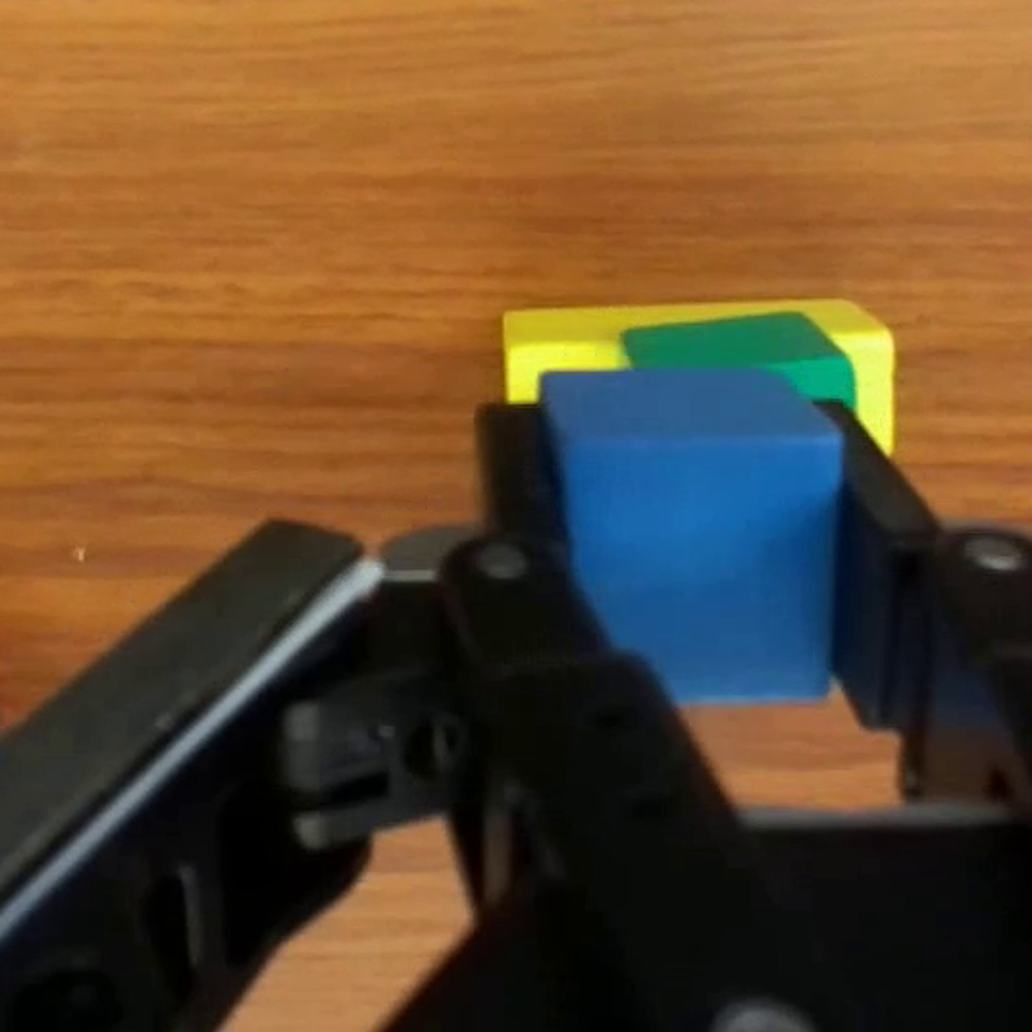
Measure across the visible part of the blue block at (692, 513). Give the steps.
Physical span ≈ 3.9 cm
Endpoints: (692, 370), (692, 699)
Span in pixels = 699 - 370 = 329 px
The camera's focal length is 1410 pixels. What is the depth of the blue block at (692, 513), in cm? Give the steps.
Distance = focal length * physical span / span in pixels = 1410 * 3.9 / 329 = 16.7 cm
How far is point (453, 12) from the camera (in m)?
0.243
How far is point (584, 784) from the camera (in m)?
0.090
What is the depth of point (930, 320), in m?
0.250
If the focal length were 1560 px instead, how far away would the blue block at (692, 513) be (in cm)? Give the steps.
Distance = focal length * physical span / span in pixels = 1560 * 3.9 / 329 = 18.5 cm
